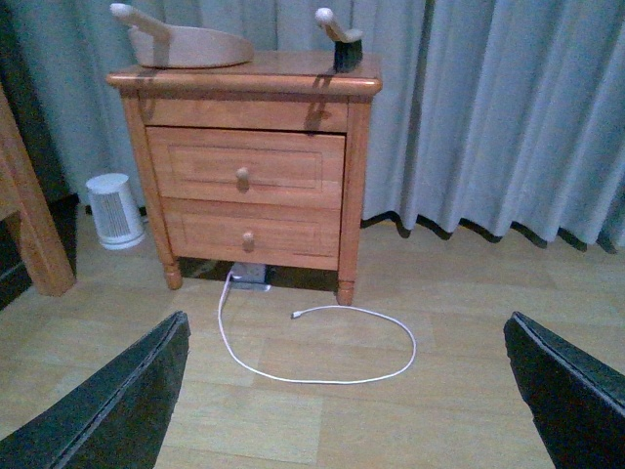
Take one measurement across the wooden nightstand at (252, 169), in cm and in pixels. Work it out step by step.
Actual size ≈ 43.7 cm
Opposite edges: (136, 159), (364, 180)
Size in pixels = sqrt((364 - 136)^2 + (180 - 159)^2) = 229 px
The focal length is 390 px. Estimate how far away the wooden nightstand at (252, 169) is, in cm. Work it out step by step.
Distance = focal length * actual size / size in pixels = 390 * 43.7 / 229 = 74.4 cm
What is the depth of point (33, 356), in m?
0.793
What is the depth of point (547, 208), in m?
0.952
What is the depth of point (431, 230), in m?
1.212
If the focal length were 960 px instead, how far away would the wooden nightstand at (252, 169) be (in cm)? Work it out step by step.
Distance = focal length * actual size / size in pixels = 960 * 43.7 / 229 = 183.2 cm
